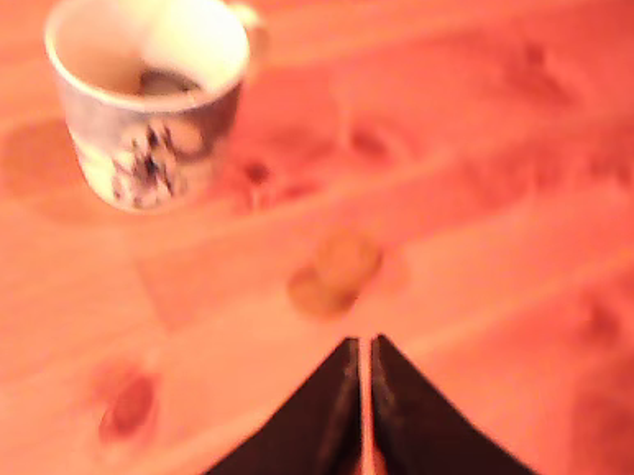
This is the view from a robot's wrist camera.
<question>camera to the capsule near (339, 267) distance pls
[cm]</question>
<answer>32.0 centimetres.</answer>
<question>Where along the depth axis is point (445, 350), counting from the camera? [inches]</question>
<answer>13.5 inches.</answer>
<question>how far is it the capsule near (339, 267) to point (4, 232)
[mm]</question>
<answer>154 millimetres.</answer>
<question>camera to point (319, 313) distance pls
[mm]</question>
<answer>344 millimetres.</answer>
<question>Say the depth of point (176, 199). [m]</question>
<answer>0.355 metres.</answer>
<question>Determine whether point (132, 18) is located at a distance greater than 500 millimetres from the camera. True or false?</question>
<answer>False.</answer>
